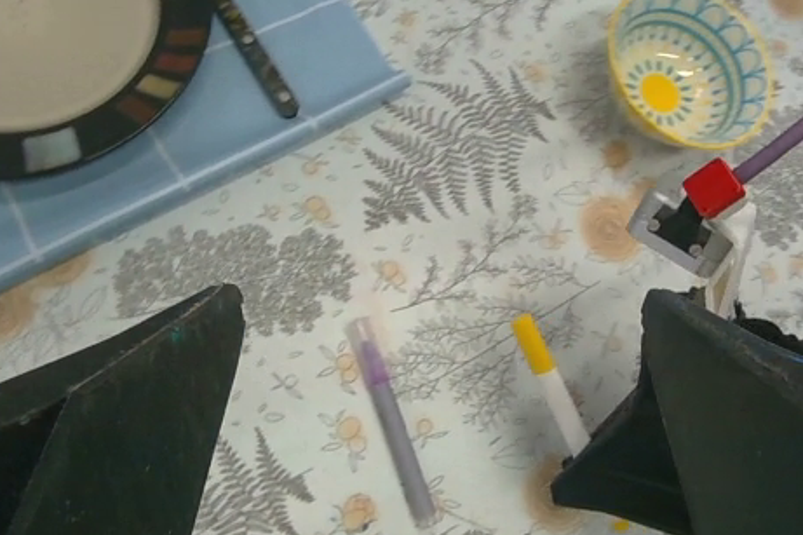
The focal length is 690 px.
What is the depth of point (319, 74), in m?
0.437
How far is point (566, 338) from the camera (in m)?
0.427
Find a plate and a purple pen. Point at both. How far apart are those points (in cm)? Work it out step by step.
Plate: at (61, 7), depth ~ 40.0 cm
Purple pen: at (359, 333), depth ~ 39.0 cm
Difference in the image plane ~ 26.1 cm
Depth difference = 40.0 - 39.0 = 1.0 cm
Total distance = sqrt(difference in the image plane**2 + depth difference**2) = sqrt(26.1**2 + 1.0**2) = 26.1 cm
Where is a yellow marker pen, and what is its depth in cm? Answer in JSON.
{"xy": [528, 337], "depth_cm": 38.6}
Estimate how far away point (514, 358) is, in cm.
41.5
